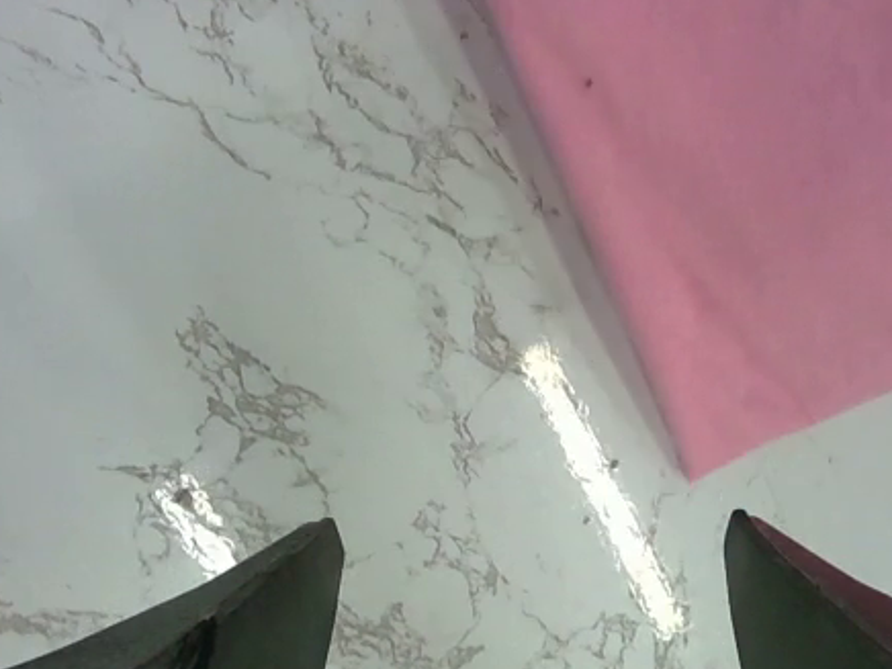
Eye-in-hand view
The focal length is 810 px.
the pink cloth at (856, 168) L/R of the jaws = right
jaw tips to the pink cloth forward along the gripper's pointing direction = 156 mm
